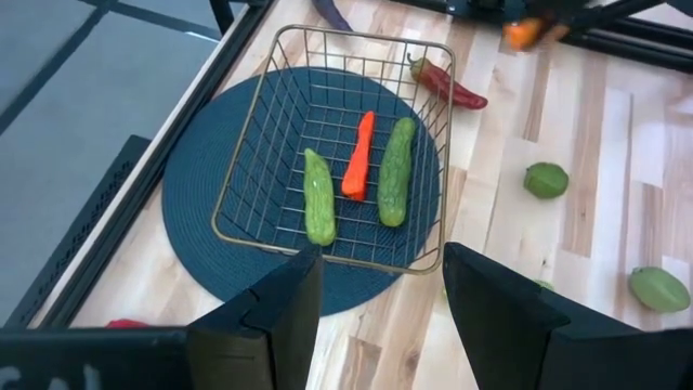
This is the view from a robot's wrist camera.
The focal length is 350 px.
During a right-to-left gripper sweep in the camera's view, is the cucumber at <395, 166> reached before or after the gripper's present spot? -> before
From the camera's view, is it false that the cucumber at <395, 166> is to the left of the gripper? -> yes
